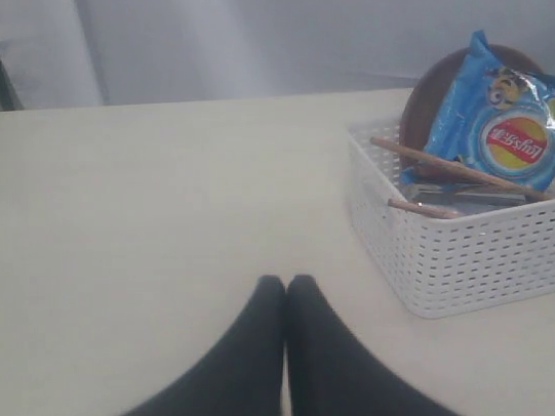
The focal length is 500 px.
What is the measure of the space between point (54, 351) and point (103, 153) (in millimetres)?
279

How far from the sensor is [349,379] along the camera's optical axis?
7.3 cm

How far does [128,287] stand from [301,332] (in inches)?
13.05

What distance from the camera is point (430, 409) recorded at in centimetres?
6.6

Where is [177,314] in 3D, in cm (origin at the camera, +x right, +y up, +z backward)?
(-7.2, -7.7, -37.3)

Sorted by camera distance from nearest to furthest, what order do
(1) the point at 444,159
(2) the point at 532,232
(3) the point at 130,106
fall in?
(2) the point at 532,232
(1) the point at 444,159
(3) the point at 130,106

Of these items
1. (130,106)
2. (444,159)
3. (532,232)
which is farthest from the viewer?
(130,106)

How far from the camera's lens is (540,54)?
30.17 inches

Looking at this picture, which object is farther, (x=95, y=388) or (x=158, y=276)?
(x=158, y=276)

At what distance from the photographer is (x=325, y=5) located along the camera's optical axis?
0.724 m

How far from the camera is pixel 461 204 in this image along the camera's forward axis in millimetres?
412

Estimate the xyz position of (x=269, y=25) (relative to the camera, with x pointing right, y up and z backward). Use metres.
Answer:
(-0.012, 0.270, -0.737)

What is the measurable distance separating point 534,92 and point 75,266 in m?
0.391

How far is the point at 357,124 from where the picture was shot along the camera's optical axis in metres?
0.425

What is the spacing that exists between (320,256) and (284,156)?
171 mm

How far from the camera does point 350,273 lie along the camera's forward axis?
0.396 meters

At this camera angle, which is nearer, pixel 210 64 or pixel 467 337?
pixel 467 337

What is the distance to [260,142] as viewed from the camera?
581 millimetres

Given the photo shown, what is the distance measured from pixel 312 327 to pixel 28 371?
12.36 inches

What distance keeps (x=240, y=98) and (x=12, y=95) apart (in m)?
0.335

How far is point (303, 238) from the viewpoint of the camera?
17.10 inches

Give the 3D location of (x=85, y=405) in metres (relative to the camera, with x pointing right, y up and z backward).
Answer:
(-0.117, -0.120, -0.319)

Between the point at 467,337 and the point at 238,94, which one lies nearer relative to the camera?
the point at 467,337
